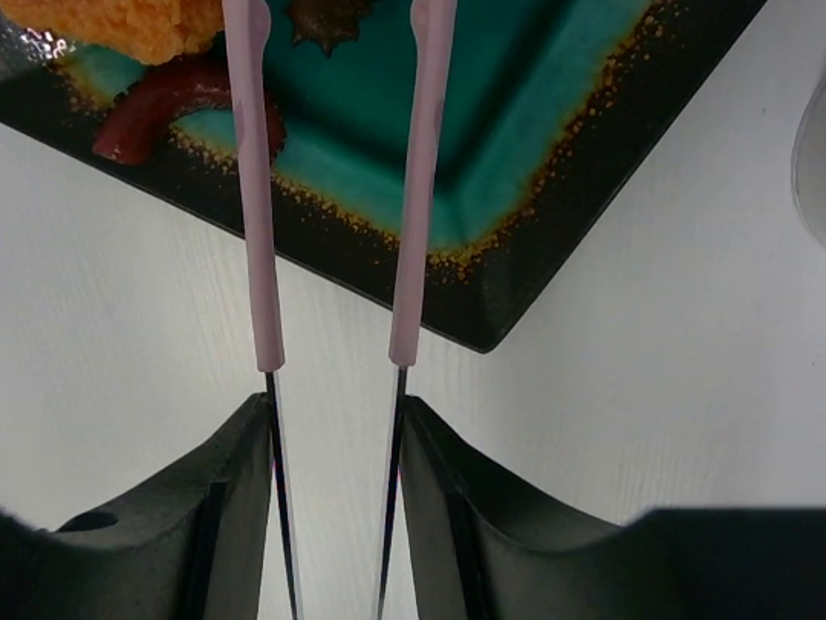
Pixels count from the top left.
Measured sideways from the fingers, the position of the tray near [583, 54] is eight centimetres to the right.
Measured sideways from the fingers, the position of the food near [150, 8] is five centimetres to the left.
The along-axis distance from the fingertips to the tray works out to ten centimetres.
